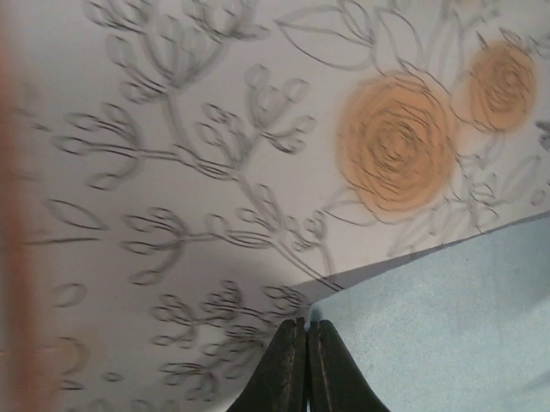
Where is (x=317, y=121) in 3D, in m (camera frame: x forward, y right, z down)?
(0.093, 0.011, -0.021)

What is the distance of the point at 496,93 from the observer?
0.356ft

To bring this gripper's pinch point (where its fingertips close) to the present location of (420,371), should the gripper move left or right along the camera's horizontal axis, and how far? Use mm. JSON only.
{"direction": "right", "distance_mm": 37}

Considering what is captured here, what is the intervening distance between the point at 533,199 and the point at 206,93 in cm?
11.1

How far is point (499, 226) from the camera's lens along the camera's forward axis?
0.381ft

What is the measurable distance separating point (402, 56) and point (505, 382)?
0.12m

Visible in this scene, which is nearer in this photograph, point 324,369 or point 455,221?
point 324,369

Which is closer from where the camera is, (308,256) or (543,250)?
(308,256)

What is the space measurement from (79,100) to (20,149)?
0.048ft

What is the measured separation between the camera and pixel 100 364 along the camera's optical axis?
86mm

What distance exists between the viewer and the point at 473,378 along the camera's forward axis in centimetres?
12.1

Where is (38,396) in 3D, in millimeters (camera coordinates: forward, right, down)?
(83, -51, 41)

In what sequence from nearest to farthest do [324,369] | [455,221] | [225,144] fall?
1. [324,369]
2. [225,144]
3. [455,221]

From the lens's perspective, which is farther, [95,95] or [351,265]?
[351,265]

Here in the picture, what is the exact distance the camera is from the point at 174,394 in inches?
3.62

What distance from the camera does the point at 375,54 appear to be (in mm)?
95

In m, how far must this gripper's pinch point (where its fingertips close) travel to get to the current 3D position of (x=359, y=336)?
0.02

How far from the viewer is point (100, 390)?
0.09m

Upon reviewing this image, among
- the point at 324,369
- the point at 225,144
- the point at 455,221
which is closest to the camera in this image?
the point at 324,369

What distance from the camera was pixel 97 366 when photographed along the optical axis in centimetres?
8.6

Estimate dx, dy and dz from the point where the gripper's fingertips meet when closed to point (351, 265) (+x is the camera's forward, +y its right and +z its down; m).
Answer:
(0.007, 0.013, -0.018)

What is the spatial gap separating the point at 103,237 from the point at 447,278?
0.10 meters

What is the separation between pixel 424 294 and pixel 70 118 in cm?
10.3

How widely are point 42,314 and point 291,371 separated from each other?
54 millimetres

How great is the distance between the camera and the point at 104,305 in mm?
84

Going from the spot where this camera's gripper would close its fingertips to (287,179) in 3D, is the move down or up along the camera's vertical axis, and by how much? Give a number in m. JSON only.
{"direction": "up", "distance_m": 0.041}

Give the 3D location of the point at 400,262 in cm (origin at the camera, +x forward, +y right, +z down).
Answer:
(10.6, 3.7, 1.6)
